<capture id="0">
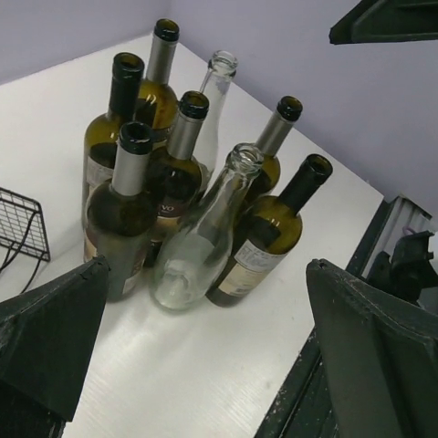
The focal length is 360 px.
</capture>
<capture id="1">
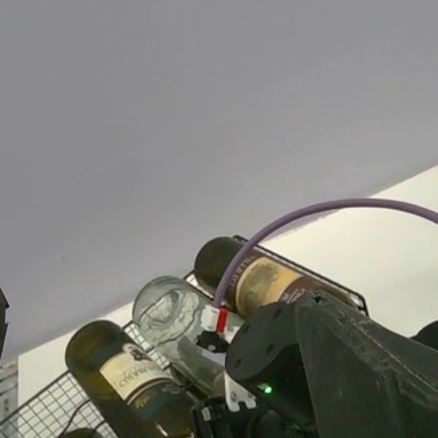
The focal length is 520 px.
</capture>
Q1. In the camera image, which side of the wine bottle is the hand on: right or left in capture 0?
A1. right

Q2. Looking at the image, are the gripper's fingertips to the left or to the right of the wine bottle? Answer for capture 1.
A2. right

